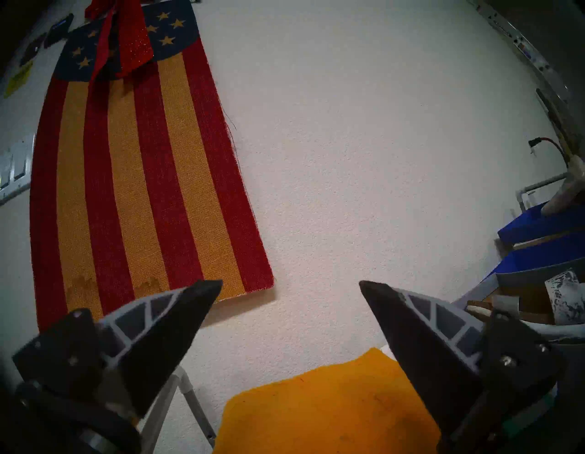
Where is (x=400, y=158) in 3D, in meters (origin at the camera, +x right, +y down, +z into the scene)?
(0.234, -0.142, 0.454)

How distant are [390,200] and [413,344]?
39.0cm

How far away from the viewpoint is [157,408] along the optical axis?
0.494ft

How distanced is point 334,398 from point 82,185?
1.382ft

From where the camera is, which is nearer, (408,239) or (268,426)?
(268,426)

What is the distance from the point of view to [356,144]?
0.43 metres

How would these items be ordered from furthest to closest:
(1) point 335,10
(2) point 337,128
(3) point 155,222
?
(1) point 335,10, (2) point 337,128, (3) point 155,222

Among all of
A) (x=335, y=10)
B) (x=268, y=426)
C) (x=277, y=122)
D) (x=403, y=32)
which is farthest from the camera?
(x=403, y=32)

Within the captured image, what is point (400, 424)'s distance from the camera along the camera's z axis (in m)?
0.10

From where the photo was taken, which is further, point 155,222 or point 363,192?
point 363,192

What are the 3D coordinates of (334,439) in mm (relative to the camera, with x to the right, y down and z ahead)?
(25, 122, 107)

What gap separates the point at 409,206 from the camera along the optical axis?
16.87 inches

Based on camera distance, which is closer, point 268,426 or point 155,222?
point 268,426

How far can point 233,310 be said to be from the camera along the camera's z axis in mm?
310

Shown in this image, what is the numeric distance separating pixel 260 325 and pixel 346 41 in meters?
0.68

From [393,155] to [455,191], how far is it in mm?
180

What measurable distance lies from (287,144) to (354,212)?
0.17 metres

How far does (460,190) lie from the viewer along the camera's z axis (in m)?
0.48

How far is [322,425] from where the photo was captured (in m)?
0.12

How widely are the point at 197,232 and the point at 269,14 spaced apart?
569mm

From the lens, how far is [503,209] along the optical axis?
51.4 cm

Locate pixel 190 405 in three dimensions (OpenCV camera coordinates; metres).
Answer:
(-0.119, 0.213, 0.226)

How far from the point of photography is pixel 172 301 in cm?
8.1
